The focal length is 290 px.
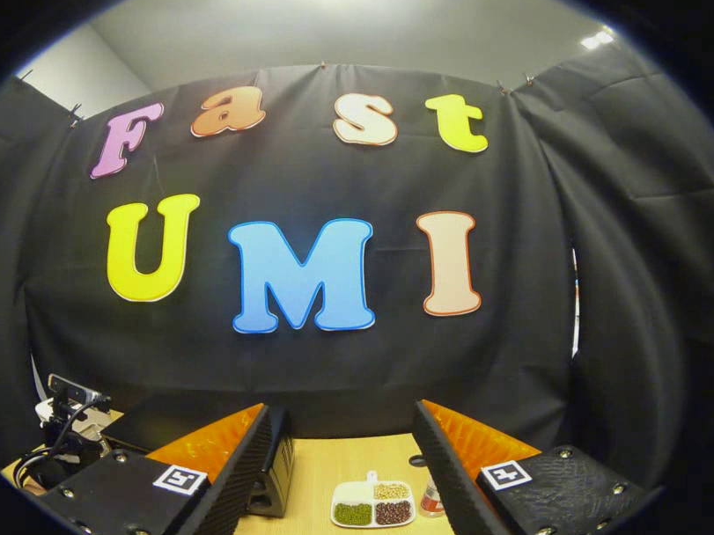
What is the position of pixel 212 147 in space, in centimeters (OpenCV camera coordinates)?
(-39.3, -39.3, 65.1)

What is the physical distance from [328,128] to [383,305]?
57.3 centimetres

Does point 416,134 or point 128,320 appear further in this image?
point 416,134

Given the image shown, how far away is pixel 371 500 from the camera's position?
1.162 ft

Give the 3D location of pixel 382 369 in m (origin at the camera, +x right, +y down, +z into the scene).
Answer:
(0.067, 0.286, 0.660)

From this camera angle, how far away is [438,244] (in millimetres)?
723

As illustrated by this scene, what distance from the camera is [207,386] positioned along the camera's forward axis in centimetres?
58.6

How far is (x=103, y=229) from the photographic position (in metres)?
0.58

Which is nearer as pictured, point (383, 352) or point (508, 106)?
point (383, 352)

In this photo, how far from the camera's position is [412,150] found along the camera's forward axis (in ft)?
2.45

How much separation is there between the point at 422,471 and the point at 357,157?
0.89 metres

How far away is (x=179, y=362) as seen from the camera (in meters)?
0.58

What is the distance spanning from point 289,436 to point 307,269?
434 millimetres

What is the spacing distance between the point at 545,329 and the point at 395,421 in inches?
20.94

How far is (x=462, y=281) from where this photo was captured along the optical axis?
719 millimetres

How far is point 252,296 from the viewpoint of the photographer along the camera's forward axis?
63.6 cm

